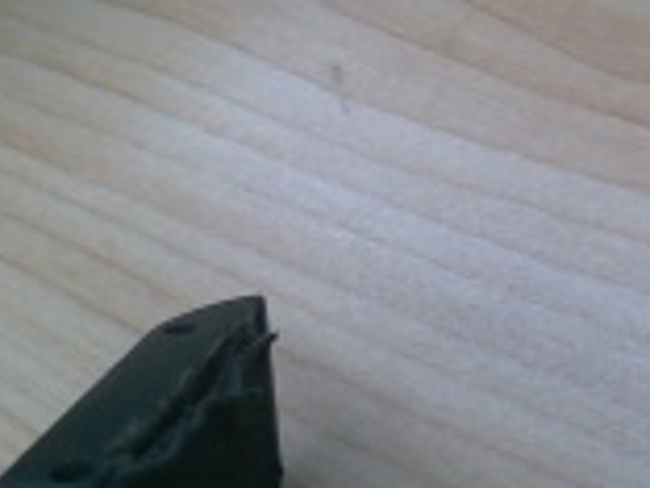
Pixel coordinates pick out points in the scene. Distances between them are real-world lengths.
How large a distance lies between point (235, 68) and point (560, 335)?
6.5 centimetres

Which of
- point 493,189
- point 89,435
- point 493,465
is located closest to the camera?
point 89,435

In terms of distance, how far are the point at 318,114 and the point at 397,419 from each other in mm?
49

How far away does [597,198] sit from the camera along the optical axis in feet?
0.396

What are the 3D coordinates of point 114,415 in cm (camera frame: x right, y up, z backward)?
(-1.5, -1.3, -7.2)

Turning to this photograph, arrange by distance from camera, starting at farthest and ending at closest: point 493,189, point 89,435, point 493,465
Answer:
point 493,189
point 493,465
point 89,435

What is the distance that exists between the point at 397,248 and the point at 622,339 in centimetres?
3.2

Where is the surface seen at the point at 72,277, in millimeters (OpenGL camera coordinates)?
(-32, -5, -128)

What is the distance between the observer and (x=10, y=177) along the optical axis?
0.139 meters

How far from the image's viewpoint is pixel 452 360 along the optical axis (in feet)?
0.368

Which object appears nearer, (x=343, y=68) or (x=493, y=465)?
(x=493, y=465)

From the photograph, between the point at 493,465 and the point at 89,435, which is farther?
the point at 493,465

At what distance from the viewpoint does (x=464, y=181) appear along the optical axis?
0.126 metres

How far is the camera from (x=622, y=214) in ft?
0.390

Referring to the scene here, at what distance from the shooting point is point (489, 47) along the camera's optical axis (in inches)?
5.43

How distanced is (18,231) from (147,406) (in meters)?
0.068

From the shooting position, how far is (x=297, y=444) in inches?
4.34

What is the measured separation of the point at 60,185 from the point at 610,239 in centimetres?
7.7

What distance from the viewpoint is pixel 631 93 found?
12.9 centimetres

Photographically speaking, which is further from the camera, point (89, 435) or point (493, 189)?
point (493, 189)

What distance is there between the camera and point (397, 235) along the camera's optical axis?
0.123 metres

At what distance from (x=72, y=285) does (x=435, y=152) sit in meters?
0.051

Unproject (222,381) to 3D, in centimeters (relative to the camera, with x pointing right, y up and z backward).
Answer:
(-0.8, -1.2, -8.1)
